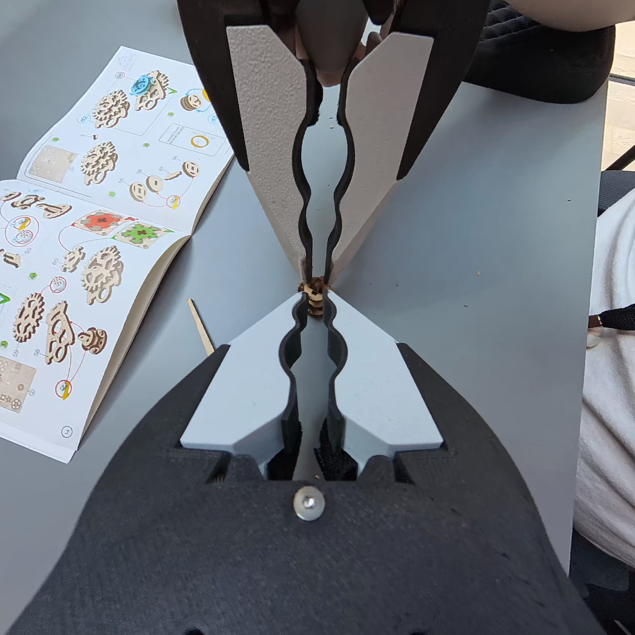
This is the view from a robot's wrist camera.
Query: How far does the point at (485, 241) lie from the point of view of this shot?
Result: Along the camera's viewing axis, the point at (485, 241) is 7.5 in out.
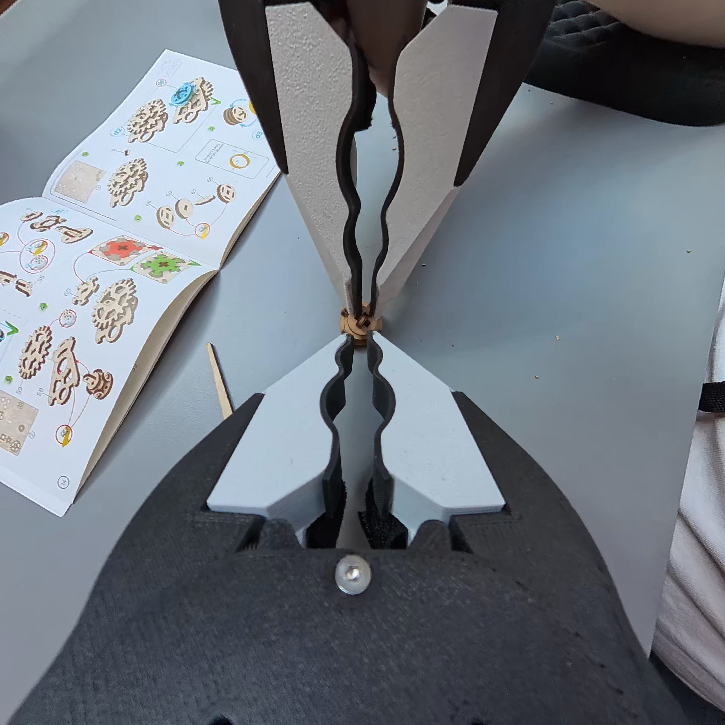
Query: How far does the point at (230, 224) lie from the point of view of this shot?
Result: Along the camera's viewing axis, the point at (230, 224) is 7.5 in out.
